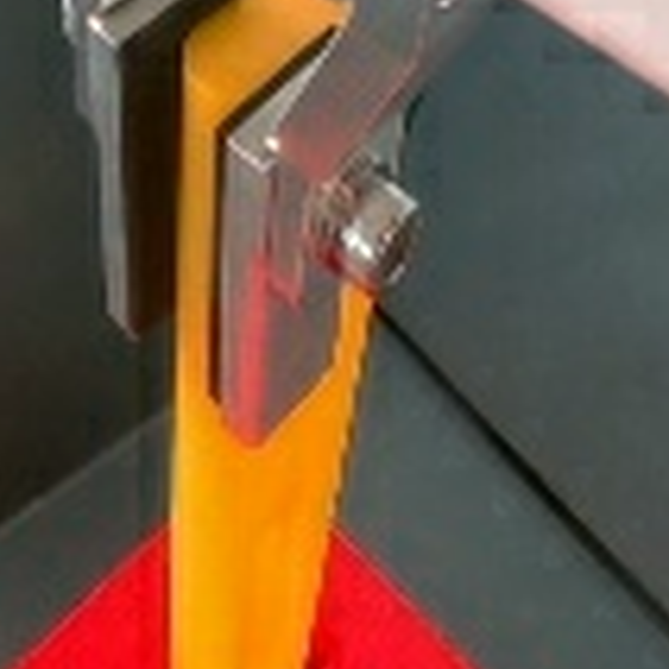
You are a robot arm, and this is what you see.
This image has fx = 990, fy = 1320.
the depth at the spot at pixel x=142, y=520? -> 341 millimeters
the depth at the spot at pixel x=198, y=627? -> 192 millimeters
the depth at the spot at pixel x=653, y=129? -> 374 millimeters
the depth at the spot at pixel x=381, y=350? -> 407 millimeters
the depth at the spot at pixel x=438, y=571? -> 349 millimeters
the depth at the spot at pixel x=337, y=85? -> 119 millimeters
